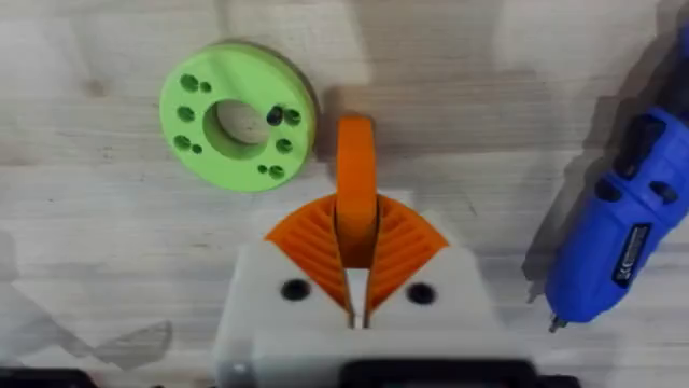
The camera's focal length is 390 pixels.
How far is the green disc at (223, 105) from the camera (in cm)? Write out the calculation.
Actual size ≈ 8.5 cm
Edges: (173, 70), (304, 162)
Size in the image = √((304 - 173)² + (162 - 70)²) = 160 px
Distance from the camera = focal length · actual size / size in the image = 390 · 8.5 / 160 = 20.7 cm
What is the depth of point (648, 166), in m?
0.208
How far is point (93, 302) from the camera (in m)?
0.348
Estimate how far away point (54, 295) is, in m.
0.346
